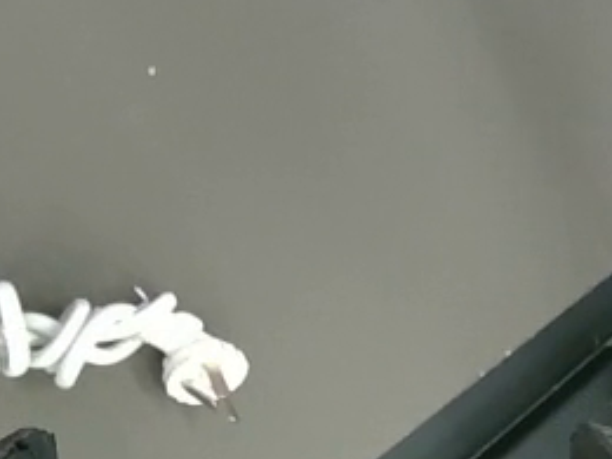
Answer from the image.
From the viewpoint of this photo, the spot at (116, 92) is 36.9 centimeters away.
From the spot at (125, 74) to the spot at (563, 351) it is 26.3 centimeters.
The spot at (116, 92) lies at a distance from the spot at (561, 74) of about 24.2 centimeters.
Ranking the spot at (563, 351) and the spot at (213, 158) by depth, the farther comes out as the spot at (563, 351).
